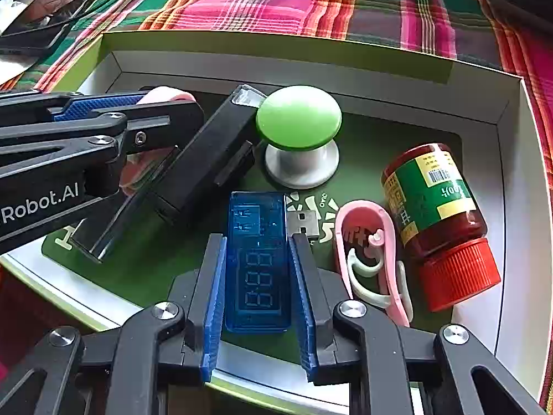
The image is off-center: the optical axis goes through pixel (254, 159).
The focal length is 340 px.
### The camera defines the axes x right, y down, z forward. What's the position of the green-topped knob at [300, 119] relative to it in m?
(0.018, -0.015, 0.129)

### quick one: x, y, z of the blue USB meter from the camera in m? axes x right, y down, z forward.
(0.001, 0.036, 0.115)

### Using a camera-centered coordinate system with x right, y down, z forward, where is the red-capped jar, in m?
(0.061, 0.022, 0.097)

